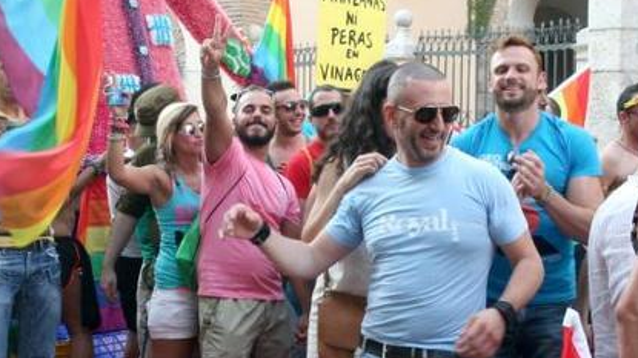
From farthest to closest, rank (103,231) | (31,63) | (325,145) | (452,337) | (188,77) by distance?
(188,77) → (103,231) → (325,145) → (31,63) → (452,337)

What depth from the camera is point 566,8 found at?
19213 mm

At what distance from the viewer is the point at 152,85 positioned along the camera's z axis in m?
5.59

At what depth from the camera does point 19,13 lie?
3.83 metres

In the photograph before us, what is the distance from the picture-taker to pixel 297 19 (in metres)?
17.1

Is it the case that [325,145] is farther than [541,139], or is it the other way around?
[325,145]

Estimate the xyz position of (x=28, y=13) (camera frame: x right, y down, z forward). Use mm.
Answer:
(-1001, -572, 3821)

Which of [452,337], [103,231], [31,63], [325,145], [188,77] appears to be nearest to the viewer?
[452,337]

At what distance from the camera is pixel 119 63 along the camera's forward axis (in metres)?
6.01

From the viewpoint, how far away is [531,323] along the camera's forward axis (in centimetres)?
370

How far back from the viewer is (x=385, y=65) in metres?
3.59

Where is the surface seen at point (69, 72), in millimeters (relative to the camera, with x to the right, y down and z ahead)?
(-846, -360, 3764)

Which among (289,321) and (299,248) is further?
(289,321)

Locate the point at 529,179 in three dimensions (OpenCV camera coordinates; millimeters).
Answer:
(672, 0, 3518)

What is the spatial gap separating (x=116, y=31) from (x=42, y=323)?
2.13 meters

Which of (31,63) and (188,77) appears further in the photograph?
(188,77)

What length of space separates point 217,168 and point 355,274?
82 cm

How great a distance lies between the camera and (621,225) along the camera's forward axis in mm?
3274

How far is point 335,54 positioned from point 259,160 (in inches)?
125

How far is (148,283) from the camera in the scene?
15.3 ft

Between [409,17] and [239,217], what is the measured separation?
9.83 m

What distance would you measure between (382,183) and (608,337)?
891 millimetres

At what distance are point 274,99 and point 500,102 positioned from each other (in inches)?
58.3
